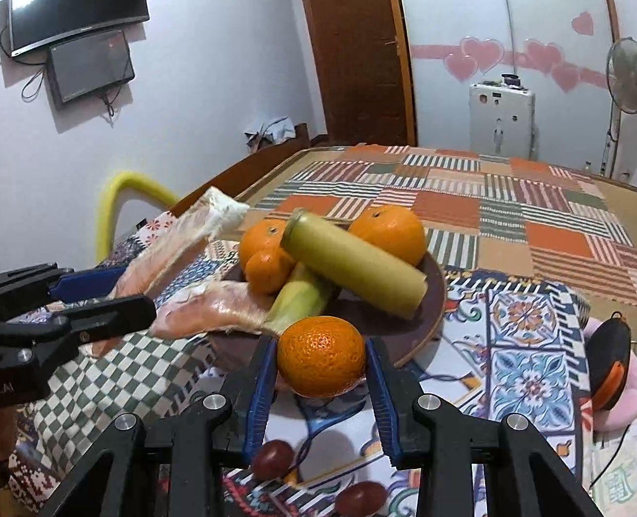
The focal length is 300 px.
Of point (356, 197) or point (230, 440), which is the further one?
point (356, 197)

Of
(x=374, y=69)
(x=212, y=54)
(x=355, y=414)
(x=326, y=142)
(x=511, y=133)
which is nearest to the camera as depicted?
(x=355, y=414)

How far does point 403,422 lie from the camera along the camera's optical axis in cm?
7.0

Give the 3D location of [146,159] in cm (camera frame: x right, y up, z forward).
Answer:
(-83.2, 49.2, 123.9)

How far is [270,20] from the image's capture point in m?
1.825

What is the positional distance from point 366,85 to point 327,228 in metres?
2.607

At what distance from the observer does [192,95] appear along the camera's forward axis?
1.408 meters

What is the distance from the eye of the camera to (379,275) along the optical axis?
0.630 feet

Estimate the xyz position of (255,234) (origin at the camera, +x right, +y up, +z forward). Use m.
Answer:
(-0.055, 0.021, 0.260)

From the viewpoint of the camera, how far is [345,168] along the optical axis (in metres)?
1.066

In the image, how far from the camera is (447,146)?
1809 millimetres

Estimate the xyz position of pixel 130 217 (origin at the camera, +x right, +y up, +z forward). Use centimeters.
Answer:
(-88.3, 20.4, 121.3)

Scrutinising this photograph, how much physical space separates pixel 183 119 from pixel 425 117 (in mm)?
1501

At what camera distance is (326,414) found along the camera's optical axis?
169 millimetres

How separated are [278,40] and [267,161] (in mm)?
1662

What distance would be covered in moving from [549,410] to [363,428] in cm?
12.5

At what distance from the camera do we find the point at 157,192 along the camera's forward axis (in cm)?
130.0

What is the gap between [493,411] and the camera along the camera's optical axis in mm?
146

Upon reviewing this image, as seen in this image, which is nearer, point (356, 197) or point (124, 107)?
point (356, 197)

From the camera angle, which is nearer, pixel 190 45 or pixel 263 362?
pixel 263 362

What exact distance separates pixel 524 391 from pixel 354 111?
2.767 m

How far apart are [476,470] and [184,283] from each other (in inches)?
12.99

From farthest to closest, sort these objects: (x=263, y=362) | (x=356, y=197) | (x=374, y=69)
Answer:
1. (x=374, y=69)
2. (x=356, y=197)
3. (x=263, y=362)
